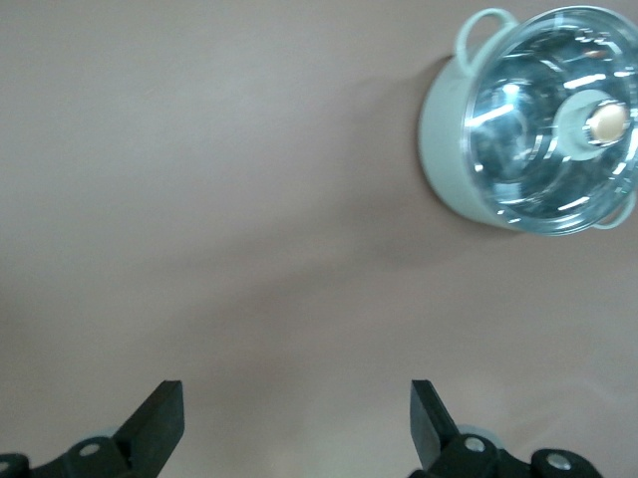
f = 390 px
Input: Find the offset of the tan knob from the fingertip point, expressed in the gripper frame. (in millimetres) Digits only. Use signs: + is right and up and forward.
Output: 282, 158, 215
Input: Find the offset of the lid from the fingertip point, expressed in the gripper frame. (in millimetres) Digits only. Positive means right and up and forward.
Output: 259, 152, 268
